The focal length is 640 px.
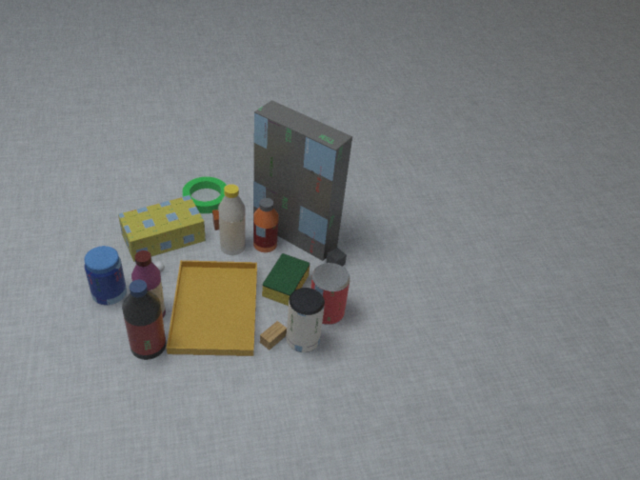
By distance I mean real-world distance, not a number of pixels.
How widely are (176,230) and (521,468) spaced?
81.3 cm

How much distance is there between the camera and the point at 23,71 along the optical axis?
6.186 feet

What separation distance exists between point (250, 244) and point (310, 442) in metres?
0.498

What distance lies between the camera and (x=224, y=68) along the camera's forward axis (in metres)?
1.987

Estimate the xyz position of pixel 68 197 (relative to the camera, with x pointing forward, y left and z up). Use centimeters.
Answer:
(149.5, 60.4, 10.2)

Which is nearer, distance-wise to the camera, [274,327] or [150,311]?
[150,311]

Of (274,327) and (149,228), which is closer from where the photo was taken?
(274,327)

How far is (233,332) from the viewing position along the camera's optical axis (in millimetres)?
1246

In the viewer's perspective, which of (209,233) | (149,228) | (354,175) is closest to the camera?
(149,228)

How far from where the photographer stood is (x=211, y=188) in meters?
1.556

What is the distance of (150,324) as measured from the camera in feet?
3.678

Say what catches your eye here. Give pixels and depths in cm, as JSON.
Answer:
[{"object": "bottle", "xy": [265, 227], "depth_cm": 136.2}, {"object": "sponge", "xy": [285, 278], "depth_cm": 131.2}, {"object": "box", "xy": [301, 175], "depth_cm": 129.7}, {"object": "tray", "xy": [213, 309], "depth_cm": 128.4}]

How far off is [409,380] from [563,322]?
1.226ft

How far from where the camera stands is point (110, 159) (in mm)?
1613

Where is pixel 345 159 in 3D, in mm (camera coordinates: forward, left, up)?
(1257, -49, 159)

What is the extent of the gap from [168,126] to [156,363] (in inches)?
31.00

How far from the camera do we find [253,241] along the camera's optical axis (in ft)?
4.648

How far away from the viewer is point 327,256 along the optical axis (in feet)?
4.579
